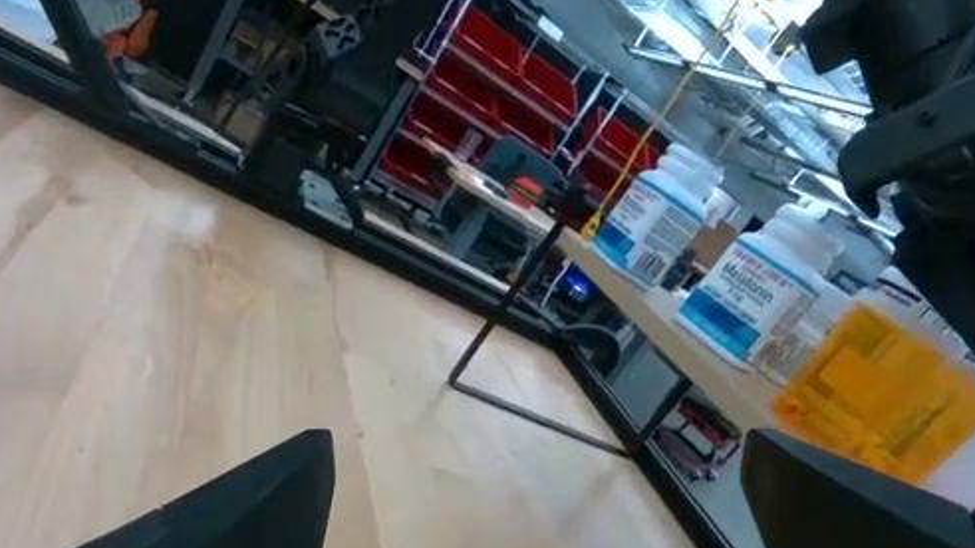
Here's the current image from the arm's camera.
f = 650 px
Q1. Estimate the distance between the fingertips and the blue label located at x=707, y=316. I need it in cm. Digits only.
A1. 26.7

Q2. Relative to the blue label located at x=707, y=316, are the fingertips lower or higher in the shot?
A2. lower

